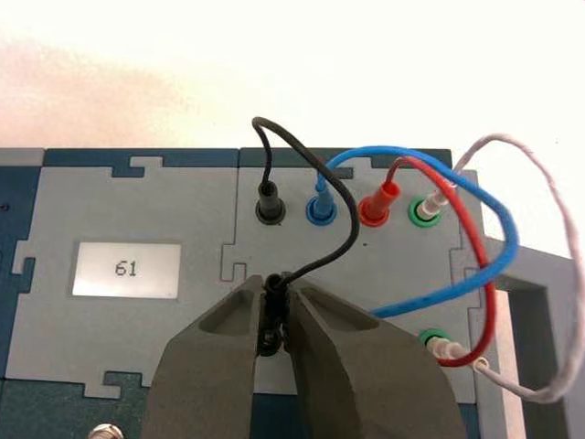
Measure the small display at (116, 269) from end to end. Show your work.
Physical size ≈ 5.0 cm
Endpoints: (76, 268), (178, 271)
Size in pixels = √((178 - 76)² + (271 - 268)²) = 102 px
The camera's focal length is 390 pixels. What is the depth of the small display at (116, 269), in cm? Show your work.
Depth = focal length × physical size / size in pixels = 390 × 5.0 / 102 = 19.1 cm
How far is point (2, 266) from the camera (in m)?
0.19
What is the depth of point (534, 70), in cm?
28.7
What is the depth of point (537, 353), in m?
0.17
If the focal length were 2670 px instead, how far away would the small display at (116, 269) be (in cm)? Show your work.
Depth = focal length × physical size / size in pixels = 2670 × 5.0 / 102 = 130.9 cm
